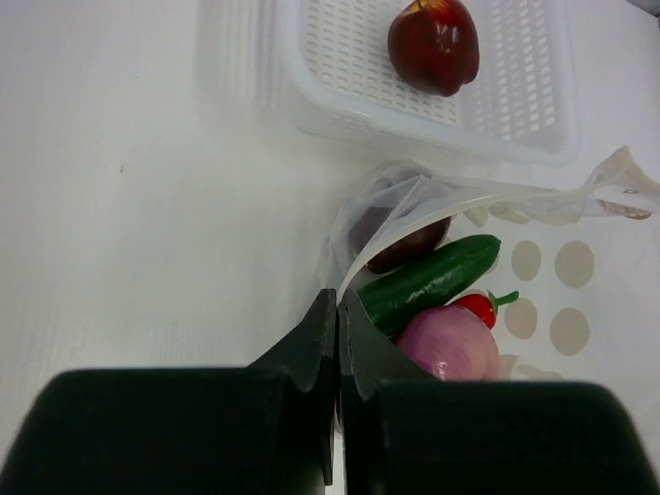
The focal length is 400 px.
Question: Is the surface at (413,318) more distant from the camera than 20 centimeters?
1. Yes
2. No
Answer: 2.

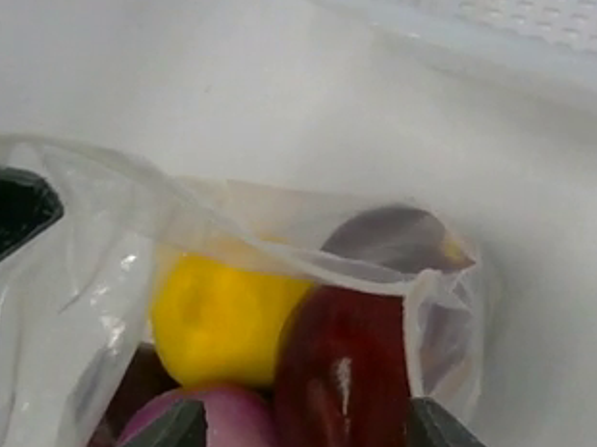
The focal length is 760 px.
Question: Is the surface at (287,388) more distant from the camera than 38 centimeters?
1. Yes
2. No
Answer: 2.

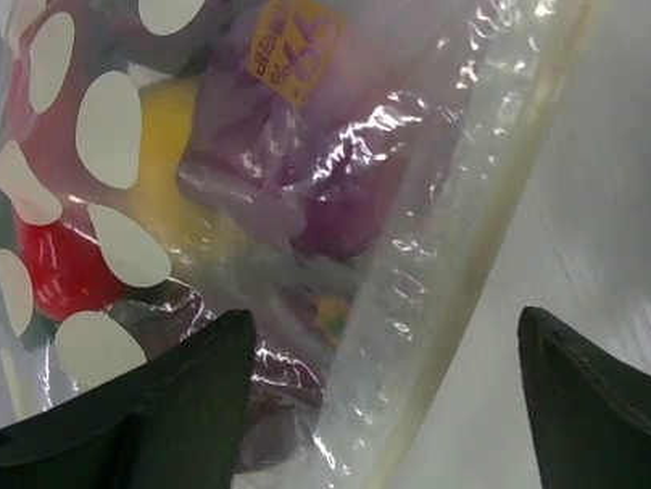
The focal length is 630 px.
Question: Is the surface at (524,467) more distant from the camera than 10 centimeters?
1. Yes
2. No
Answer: 1.

